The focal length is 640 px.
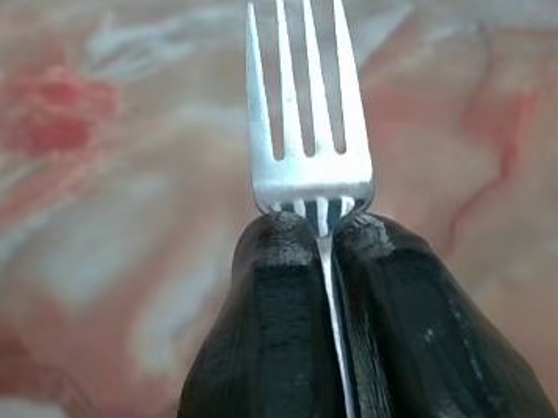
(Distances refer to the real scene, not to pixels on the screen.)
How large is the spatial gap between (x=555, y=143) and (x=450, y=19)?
6.6 cm

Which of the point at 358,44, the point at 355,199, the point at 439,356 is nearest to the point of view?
the point at 439,356

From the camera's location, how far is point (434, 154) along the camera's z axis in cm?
16.2

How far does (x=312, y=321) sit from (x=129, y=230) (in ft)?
0.288

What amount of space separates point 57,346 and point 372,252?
0.075 meters

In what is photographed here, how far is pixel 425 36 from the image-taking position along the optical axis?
20.3 centimetres

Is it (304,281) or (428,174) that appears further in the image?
(428,174)

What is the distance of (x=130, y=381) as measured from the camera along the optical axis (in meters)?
0.119

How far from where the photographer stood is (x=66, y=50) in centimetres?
20.6

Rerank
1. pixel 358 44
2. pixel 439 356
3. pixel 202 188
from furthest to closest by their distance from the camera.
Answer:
pixel 358 44 → pixel 202 188 → pixel 439 356

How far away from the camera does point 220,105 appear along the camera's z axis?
0.591ft

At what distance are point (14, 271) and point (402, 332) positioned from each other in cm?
10.2

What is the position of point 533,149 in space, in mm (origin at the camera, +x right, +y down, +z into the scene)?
(65, -15, 163)

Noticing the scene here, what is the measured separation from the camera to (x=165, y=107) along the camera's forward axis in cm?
18.1

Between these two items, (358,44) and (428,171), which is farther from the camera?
(358,44)

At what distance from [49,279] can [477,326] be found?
100 millimetres

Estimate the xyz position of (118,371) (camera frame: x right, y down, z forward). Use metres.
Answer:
(-0.031, 0.031, 0.121)

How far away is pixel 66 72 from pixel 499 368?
171 mm

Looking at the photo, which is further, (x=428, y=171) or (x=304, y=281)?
(x=428, y=171)

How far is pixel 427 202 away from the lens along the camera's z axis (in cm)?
14.9

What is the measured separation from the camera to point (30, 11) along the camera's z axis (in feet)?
0.747

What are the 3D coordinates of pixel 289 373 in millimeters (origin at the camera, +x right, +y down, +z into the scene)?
(1, 16, 61)

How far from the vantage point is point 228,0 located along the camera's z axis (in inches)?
8.89
